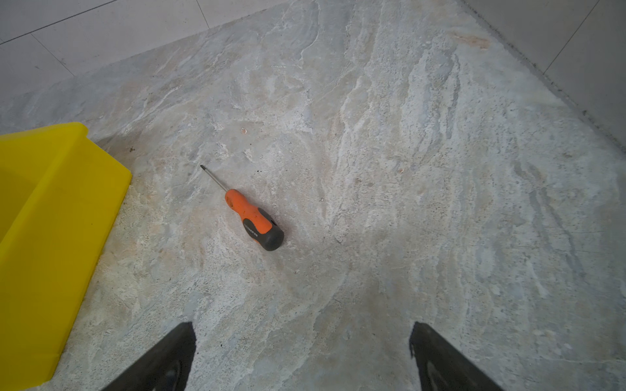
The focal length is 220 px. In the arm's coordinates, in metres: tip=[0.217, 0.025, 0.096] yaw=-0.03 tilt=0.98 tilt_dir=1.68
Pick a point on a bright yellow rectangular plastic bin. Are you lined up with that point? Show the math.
Bright yellow rectangular plastic bin: at (64, 181)
Going straight down, the gripper lands at: (323, 333)
Error right in the image ≈ -0.236 m
Error up in the image ≈ 0.123 m
Image right, in the arm's axes = (cos(yaw), sin(yaw)) = (cos(-0.03), sin(-0.03)) = (1.000, -0.030)
Image up, in the arm's axes = (-sin(yaw), cos(yaw)) = (0.030, 1.000)
Move = error right × image right + error up × image up = -0.236 × (1.000, -0.030) + 0.123 × (0.030, 1.000) = (-0.232, 0.130) m
New position = tip + move = (0.217, 0.025) + (-0.232, 0.130) = (-0.015, 0.155) m
Length of the move = √((-0.232)² + 0.130²) = 0.266 m
Lined up (within 0.02 m)? 0.266 ≥ 0.02, so no
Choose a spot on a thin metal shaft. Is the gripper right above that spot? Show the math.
Thin metal shaft: at (205, 168)
Going straight down, the gripper lands at: (323, 333)
Error right in the image ≈ -0.128 m
Error up in the image ≈ 0.157 m
Image right, in the arm's axes = (cos(yaw), sin(yaw)) = (cos(-0.03), sin(-0.03)) = (1.000, -0.030)
Image up, in the arm's axes = (-sin(yaw), cos(yaw)) = (0.030, 1.000)
Move = error right × image right + error up × image up = -0.128 × (1.000, -0.030) + 0.157 × (0.030, 1.000) = (-0.123, 0.161) m
New position = tip + move = (0.217, 0.025) + (-0.123, 0.161) = (0.094, 0.186) m
Length of the move = √((-0.123)² + 0.161²) = 0.203 m
Lined up (within 0.02 m)? 0.203 ≥ 0.02, so no
